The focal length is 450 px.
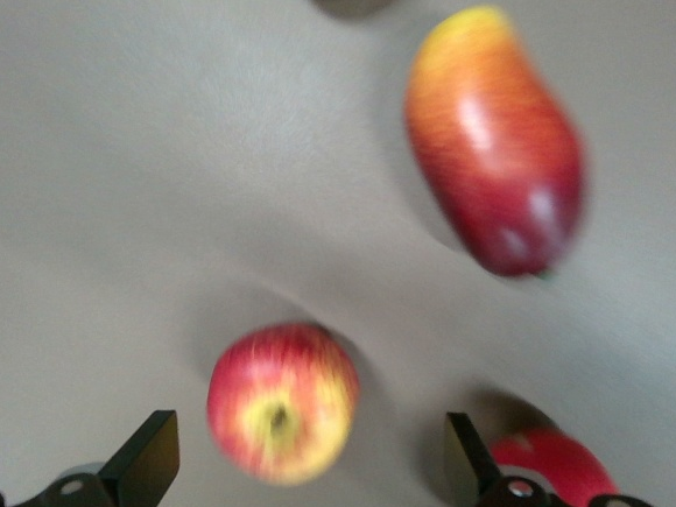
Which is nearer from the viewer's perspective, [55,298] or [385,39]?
[385,39]

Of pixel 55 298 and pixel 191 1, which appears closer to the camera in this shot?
pixel 191 1

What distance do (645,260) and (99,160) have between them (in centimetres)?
30.5

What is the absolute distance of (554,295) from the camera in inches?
9.58

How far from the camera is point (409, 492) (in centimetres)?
26.5

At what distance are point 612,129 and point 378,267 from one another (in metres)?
0.14

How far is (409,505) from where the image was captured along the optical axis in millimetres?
266

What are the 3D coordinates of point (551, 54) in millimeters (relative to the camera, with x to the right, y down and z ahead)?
(108, -101, 229)

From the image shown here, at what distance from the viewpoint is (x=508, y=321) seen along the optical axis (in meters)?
0.25

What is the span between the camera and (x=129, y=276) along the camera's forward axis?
266 mm

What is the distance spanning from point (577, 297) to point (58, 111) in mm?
307

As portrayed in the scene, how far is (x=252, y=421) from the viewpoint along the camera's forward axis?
0.20m

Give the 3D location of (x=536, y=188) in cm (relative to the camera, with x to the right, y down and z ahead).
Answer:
(8.2, -2.7, 18.6)

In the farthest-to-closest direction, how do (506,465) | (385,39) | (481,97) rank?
(385,39), (506,465), (481,97)

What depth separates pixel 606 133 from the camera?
0.23 metres

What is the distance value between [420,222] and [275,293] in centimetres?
9.1

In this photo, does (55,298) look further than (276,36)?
Yes

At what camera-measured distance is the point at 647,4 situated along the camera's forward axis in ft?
0.73

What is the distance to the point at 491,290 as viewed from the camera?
0.809 feet

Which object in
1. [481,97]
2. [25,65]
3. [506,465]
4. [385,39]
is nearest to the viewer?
[481,97]

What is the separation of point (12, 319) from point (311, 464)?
0.21 meters

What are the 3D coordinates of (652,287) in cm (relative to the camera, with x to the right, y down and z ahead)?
(16.7, 1.8, 23.7)

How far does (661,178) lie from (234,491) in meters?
0.30
